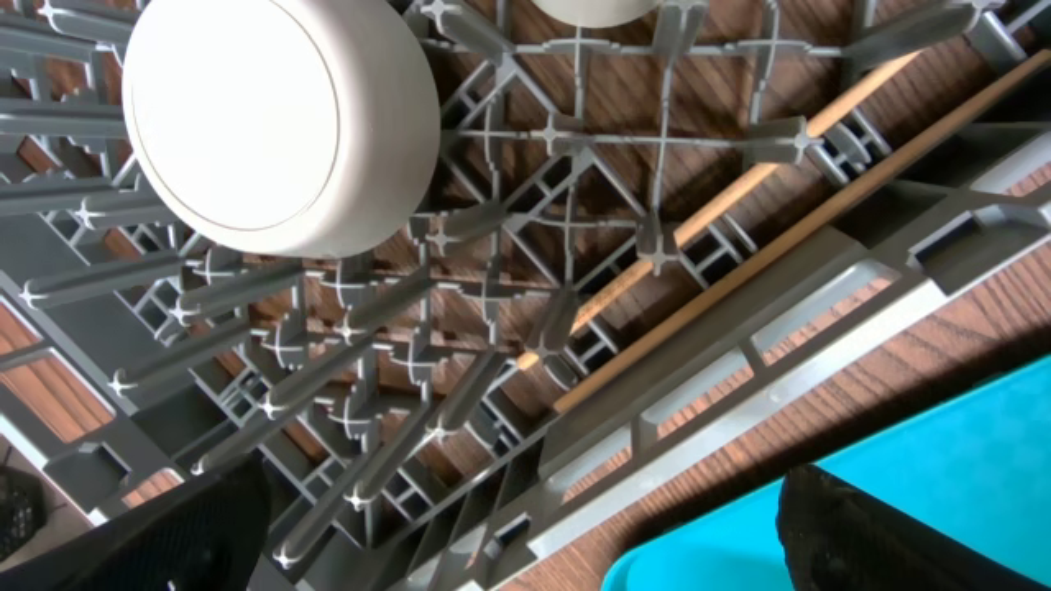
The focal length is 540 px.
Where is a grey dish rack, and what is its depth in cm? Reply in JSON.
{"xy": [411, 329], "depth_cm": 29.1}
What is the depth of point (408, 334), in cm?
29.2
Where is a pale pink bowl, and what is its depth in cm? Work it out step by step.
Pixel: (270, 114)
Endpoints: (127, 129), (439, 129)
Apparent size = 439 - 127 = 312 px
True size ~ 11.2 cm
Distance from the camera = focal length * true size / apparent size = 540 * 11.2 / 312 = 19.4 cm
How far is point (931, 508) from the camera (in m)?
0.272
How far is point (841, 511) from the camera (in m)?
0.078
